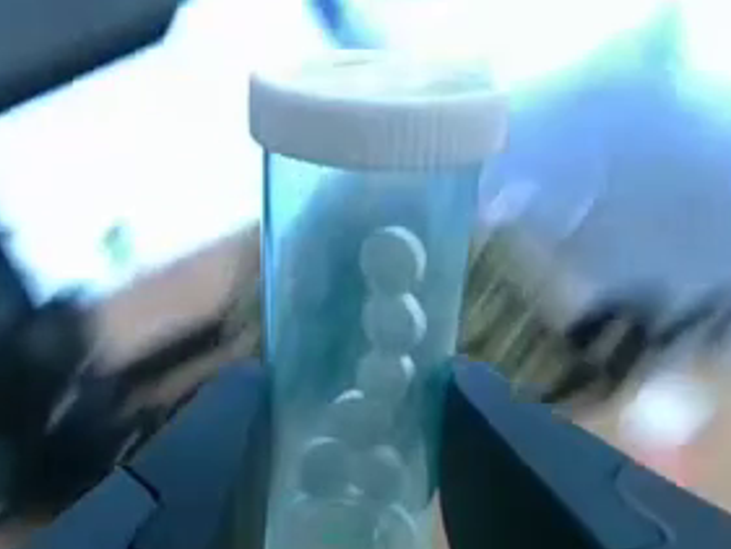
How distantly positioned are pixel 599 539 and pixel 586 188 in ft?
7.137

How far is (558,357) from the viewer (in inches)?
18.02

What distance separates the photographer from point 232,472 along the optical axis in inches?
2.88

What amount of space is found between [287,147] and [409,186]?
0.013m

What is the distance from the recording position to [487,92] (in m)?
0.083

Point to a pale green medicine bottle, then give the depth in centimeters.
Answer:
(370, 342), 9.2 centimeters

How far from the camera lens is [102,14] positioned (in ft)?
2.877

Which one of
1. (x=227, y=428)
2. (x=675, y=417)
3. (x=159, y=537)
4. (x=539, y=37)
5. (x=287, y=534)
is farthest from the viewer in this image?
(x=539, y=37)

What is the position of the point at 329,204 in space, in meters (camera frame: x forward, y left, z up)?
(0.085, 0.004, 0.007)

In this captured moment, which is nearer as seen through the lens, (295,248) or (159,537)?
(159,537)

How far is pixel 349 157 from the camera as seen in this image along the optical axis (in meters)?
0.081

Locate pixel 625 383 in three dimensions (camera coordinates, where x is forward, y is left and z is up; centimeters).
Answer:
(44.3, -12.9, -5.5)

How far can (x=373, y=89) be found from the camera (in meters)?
0.082

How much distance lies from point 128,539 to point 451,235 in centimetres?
4.5

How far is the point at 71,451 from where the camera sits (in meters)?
0.615

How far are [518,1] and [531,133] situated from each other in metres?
0.743

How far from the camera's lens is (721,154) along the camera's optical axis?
2.171m

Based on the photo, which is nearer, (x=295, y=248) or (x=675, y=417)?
(x=295, y=248)
